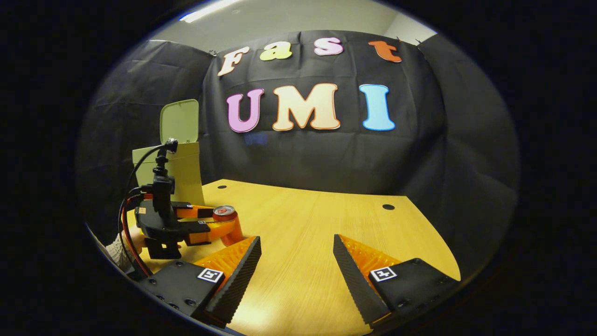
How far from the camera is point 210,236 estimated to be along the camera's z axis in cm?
24.7

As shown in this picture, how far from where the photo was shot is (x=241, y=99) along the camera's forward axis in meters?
0.76

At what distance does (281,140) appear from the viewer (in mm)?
746

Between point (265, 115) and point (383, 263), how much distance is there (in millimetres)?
845

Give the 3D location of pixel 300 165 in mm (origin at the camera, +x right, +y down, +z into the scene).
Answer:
(25, -98, 750)

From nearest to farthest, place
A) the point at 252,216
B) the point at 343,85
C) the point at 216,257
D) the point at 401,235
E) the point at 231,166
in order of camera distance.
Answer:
the point at 216,257 → the point at 401,235 → the point at 252,216 → the point at 343,85 → the point at 231,166

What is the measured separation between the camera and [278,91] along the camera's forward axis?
2.227 ft

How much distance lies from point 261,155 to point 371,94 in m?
0.67

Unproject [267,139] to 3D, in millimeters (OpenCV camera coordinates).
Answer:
(-149, -260, 775)

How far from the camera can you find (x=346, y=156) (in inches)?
25.87

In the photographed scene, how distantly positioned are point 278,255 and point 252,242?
0.710 feet

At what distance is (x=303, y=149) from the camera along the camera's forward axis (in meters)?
0.72

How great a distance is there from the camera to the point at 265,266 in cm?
27.1

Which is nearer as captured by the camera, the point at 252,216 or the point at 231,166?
the point at 252,216

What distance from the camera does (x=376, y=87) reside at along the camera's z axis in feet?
1.68

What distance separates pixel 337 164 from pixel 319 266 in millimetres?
527

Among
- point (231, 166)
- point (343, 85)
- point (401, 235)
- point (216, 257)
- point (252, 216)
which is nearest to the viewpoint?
point (216, 257)

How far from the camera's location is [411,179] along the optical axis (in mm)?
585

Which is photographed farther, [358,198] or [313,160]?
[313,160]

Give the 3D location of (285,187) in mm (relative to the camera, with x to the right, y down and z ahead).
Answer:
(-49, 28, 792)

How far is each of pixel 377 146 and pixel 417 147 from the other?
214 millimetres

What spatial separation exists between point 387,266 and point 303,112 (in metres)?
0.74

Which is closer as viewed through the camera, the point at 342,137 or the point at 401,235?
the point at 401,235
